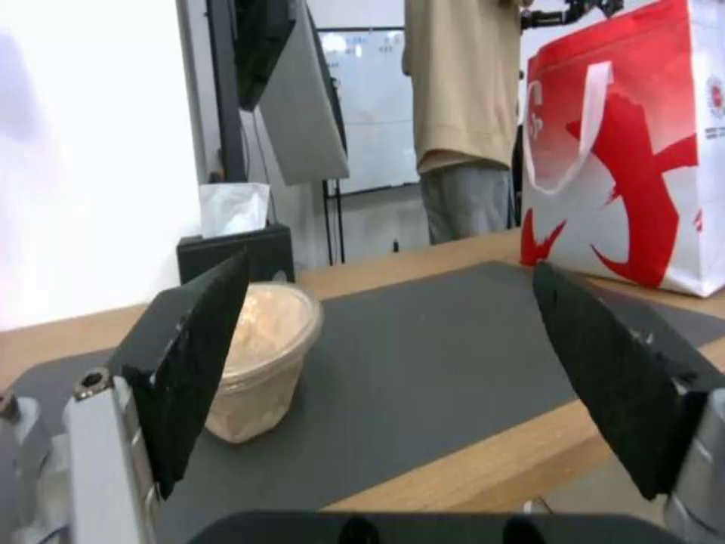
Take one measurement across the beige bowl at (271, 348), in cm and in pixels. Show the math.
Real size ≈ 15.3 cm
Edges: (242, 441), (292, 285)
Size in pixels = √((292 - 242)² + (441 - 285)²) = 164 px
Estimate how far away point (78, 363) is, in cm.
50.0
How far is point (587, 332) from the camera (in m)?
0.10
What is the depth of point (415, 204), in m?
3.47
